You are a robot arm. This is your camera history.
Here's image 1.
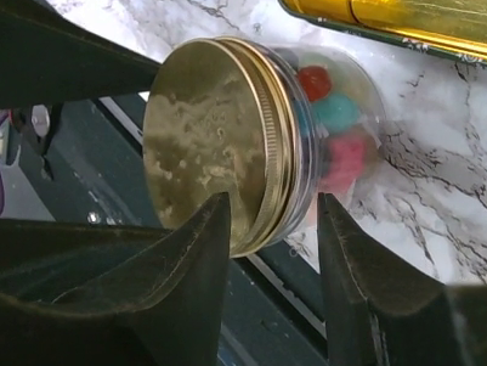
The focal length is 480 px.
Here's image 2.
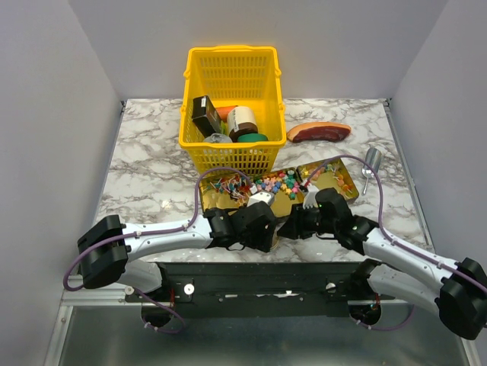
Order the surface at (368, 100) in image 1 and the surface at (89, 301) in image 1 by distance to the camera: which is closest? The surface at (89, 301) in image 1
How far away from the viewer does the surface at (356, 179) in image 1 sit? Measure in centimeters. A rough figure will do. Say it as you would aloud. Twenty centimetres
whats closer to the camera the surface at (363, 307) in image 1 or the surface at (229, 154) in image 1 The surface at (363, 307) in image 1
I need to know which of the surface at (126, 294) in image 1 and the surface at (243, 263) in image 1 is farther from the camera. The surface at (243, 263) in image 1
